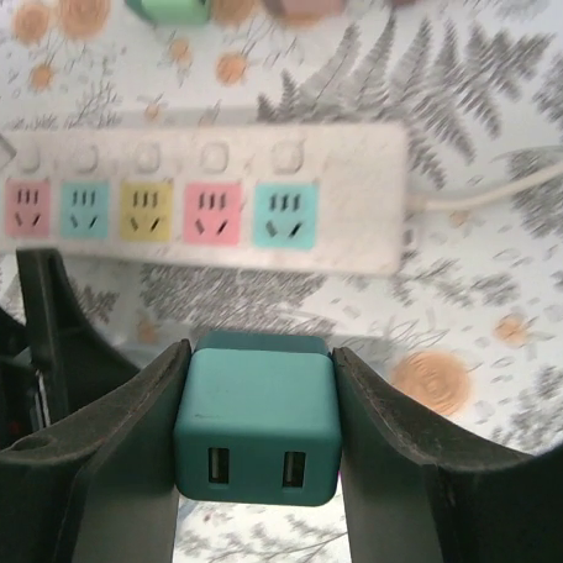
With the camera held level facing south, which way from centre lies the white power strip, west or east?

east

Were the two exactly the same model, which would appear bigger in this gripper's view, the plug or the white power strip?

the plug

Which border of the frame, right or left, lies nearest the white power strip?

left

